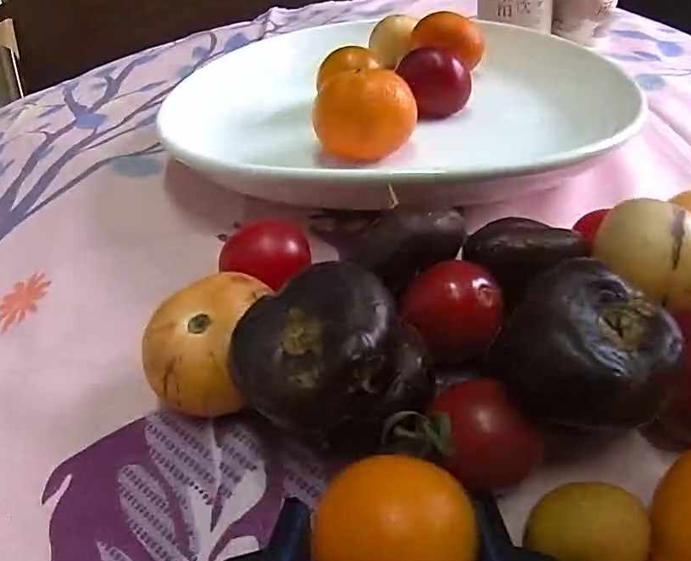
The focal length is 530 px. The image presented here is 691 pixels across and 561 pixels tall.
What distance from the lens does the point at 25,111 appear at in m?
0.452

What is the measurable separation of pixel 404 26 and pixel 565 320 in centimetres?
28.4

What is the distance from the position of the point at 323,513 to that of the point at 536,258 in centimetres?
9.4

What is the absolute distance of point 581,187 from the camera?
22.4 centimetres

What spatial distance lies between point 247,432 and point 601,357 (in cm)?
9.7

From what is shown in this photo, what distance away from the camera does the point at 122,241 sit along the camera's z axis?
22.9 centimetres

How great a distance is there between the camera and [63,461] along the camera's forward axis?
0.474 ft

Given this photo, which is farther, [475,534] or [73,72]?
[73,72]

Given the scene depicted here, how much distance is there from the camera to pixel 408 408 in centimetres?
12.1

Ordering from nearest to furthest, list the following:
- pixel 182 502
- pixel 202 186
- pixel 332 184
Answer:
pixel 182 502 → pixel 332 184 → pixel 202 186

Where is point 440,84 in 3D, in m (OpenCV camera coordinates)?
(0.047, -0.103, 0.257)

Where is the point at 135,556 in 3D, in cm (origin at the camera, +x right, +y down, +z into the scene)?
(-5.9, 7.1, 11.9)

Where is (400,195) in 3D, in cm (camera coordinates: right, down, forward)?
(1.9, -3.0, 18.2)

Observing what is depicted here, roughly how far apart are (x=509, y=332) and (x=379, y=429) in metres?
0.038

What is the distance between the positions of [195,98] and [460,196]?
0.180 metres

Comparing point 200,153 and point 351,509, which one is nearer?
point 351,509

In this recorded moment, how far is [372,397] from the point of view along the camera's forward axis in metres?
0.113

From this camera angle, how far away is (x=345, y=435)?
0.390 feet

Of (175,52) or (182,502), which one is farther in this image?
(175,52)

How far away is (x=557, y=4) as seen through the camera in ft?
1.297

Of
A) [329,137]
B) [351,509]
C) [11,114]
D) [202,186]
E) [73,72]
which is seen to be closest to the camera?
[351,509]

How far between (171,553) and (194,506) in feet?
0.050

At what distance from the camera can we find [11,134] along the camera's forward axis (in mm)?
412
